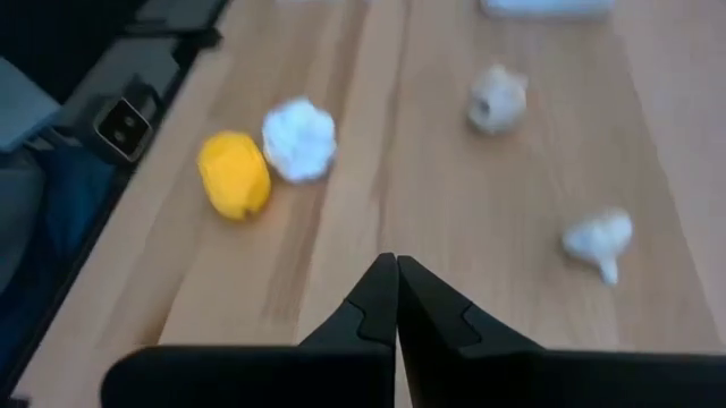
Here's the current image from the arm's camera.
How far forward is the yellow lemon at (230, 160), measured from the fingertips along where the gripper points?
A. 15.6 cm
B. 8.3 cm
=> A. 15.6 cm
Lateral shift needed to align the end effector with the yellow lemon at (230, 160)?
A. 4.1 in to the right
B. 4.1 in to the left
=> B. 4.1 in to the left
